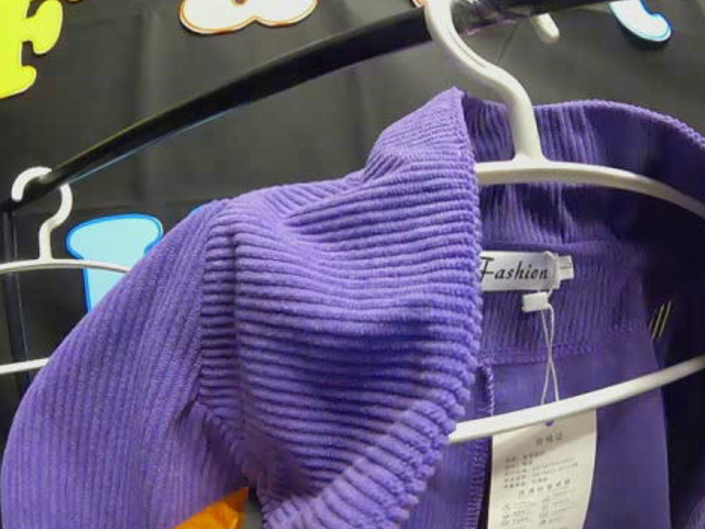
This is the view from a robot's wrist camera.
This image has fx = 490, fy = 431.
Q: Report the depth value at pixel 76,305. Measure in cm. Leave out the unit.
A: 64.4
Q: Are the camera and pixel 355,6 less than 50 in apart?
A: Yes
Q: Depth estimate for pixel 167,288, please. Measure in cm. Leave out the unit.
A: 12.5
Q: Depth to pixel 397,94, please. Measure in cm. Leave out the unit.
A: 68.0
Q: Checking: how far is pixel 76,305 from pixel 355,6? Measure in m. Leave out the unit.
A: 0.702
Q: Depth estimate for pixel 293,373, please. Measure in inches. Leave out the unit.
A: 4.1
